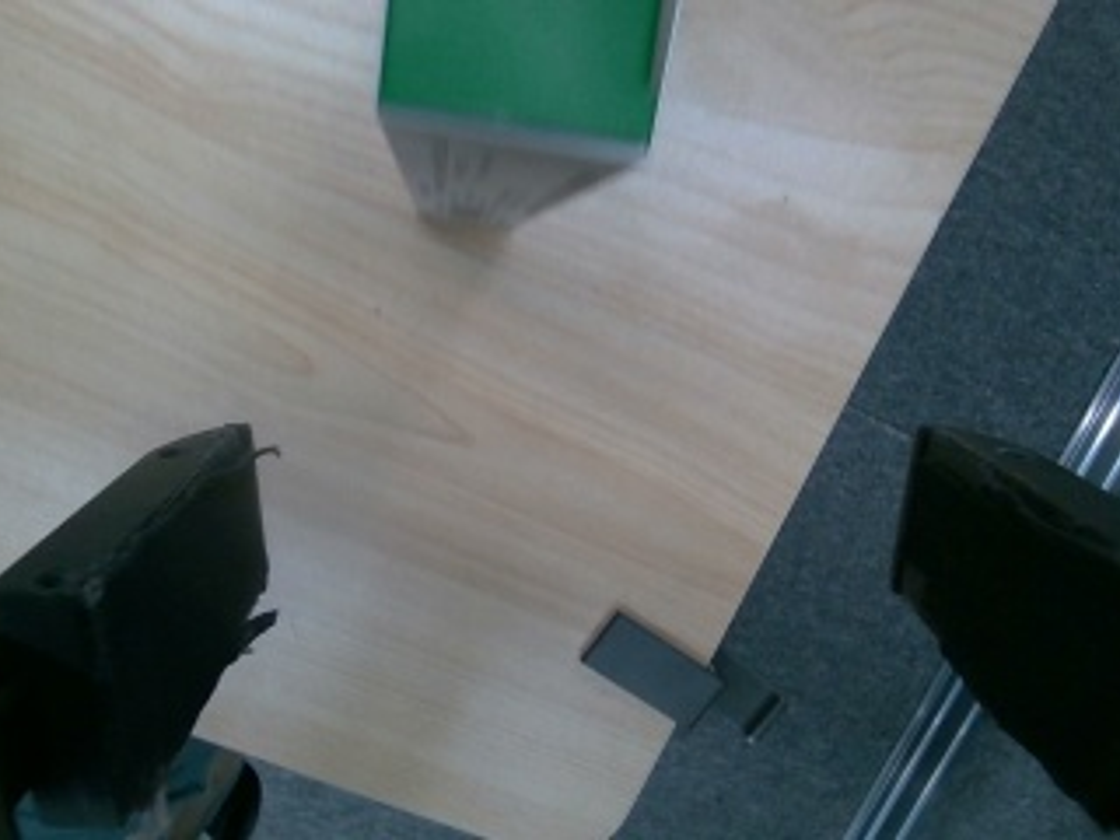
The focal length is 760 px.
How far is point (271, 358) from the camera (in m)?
0.217
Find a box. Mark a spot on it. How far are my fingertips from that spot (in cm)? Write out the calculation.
Where the fingertips would meet: pixel (576, 478), depth ≈ 11.2 cm
Box: pixel (523, 78), depth ≈ 7.4 cm
Forward = object depth − fingertip depth = 7.4 − 11.2 = -3.8 cm
Right of the fingertips ≈ -0.8 cm
Down from the fingertips ≈ -4.2 cm
Total distance = √(forward² + right² + down²) = √((-3.8)² + (-0.8)² + (-4.2)²) = 5.7 cm
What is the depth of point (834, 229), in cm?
22.0
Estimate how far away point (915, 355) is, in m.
0.909
